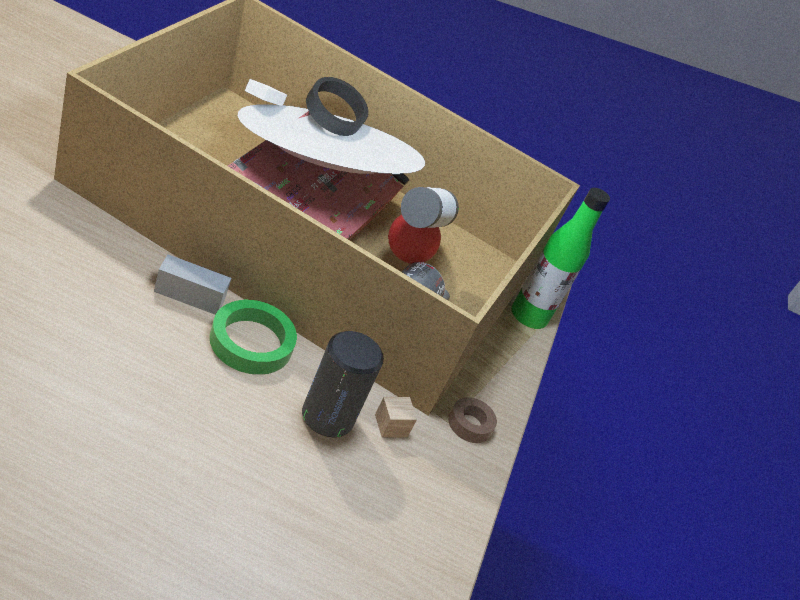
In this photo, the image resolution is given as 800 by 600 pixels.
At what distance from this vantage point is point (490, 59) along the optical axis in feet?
13.41

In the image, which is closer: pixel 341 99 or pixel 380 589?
pixel 380 589

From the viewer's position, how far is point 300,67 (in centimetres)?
153.8

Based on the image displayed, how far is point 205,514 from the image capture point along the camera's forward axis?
3.385 ft

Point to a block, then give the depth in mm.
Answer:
(395,417), 1172 mm

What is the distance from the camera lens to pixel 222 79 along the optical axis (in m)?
1.61

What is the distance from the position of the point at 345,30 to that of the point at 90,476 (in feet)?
10.15

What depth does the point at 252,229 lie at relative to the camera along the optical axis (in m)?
1.21

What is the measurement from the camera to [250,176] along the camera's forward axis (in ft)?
4.30

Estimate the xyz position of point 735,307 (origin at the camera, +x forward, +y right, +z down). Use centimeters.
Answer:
(333.8, 114.3, 2.6)

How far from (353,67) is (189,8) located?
7.569ft

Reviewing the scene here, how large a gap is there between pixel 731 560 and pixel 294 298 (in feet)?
5.62

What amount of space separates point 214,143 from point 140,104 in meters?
0.13

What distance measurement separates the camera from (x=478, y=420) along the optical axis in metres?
1.26

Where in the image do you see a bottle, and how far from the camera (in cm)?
[559,264], 135.7 cm

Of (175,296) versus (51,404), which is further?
(175,296)

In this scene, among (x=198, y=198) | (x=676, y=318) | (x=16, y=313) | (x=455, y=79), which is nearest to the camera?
(x=16, y=313)

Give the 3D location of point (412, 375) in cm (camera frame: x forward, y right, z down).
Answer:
(121.8, 1.6, 9.4)

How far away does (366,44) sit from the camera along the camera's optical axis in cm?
382.6
